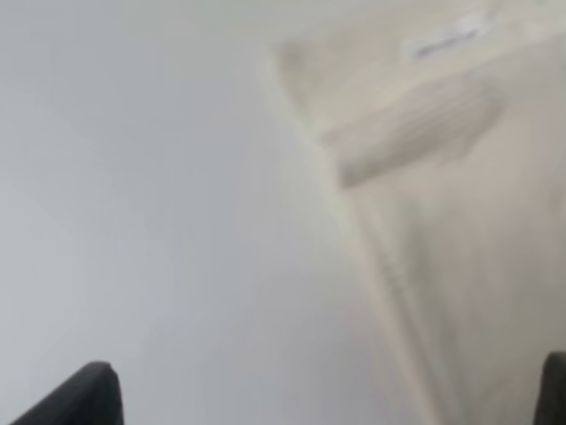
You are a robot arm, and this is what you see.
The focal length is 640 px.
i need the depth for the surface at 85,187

21.6 centimetres

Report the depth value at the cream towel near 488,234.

20.3 centimetres

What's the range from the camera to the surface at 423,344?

20.1 centimetres

